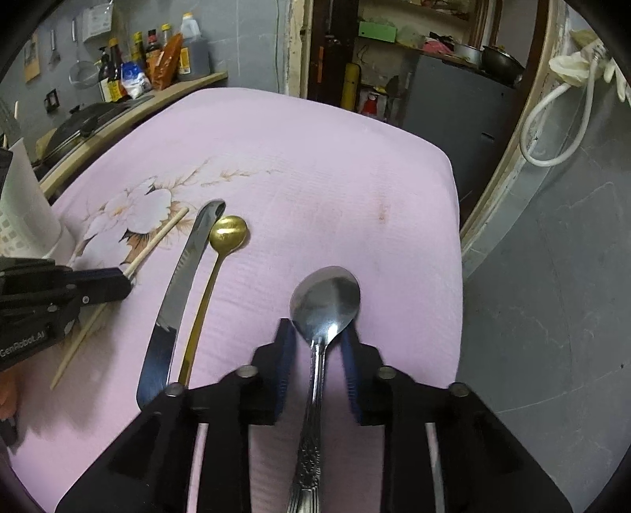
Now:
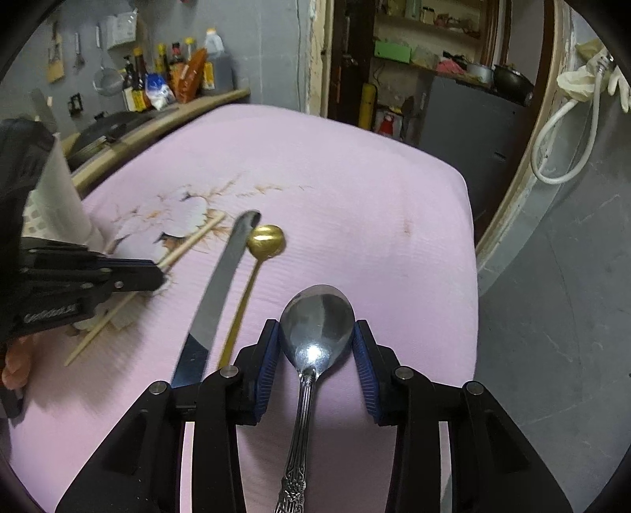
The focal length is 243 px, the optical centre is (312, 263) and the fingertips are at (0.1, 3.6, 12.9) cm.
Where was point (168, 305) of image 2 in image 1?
[135, 309]
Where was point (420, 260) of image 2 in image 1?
[399, 249]
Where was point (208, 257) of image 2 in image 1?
[171, 254]
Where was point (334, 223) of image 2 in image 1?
[304, 210]
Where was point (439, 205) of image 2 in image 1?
[422, 189]
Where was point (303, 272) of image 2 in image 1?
[268, 266]
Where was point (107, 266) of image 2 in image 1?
[73, 280]
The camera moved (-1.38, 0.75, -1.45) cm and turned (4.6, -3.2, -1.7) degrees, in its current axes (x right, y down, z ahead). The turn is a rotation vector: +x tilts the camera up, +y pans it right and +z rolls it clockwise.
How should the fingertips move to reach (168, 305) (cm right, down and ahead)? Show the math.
In image 1: (135, 309)
Lens distortion: too large to triangulate
Depth by eye ≈ 14.6 cm
Right of the camera ≈ -10.1 cm
Down from the camera ≈ 2.9 cm
From the fingertips = (right, down, depth) - fingertips = (-10.1, 2.9, 14.6) - (0.1, 3.6, 12.9) = (-10.2, -0.7, 1.7) cm
Between the fingers? no
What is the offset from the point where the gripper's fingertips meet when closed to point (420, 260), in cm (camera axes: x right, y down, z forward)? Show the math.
In image 1: (399, 249)
Lens distortion: small
With the camera's turn undone = (399, 249) rotated by (-4.6, 3.2, 1.7) degrees = (415, 271)
Disparity in y = 271 - 260 = 11 px
Pixels from centre = 271 - 263 = 8 px
Depth = (focal length * move down - pixels from centre * move ahead) / disparity = (243 * 0.75 - 8 * (-1.45)) / 11 = (182.25 - (-11.6)) / 11 = 193.85 / 11 = 17.6 cm
Right of the camera ≈ 8.4 cm
Down from the camera ≈ -0.2 cm
From the fingertips = (right, down, depth) - fingertips = (8.4, -0.2, 17.6) - (0.1, 3.6, 12.9) = (8.3, -3.8, 4.7) cm
Between the fingers? no
